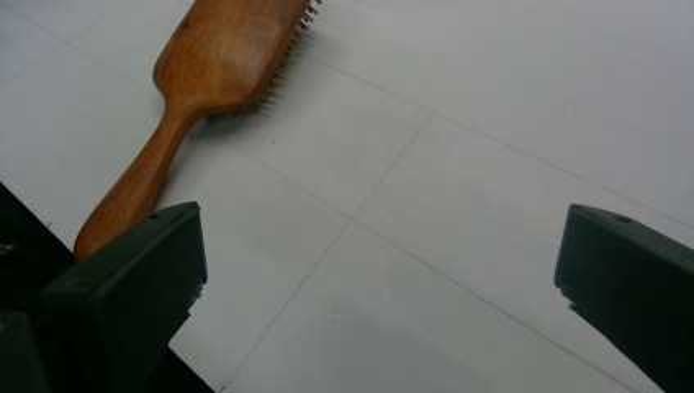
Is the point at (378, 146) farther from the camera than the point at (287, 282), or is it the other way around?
The point at (378, 146)
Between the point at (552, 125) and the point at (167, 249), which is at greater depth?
The point at (552, 125)
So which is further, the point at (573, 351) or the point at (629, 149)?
The point at (629, 149)
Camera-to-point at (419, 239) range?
Approx. 19.4 centimeters
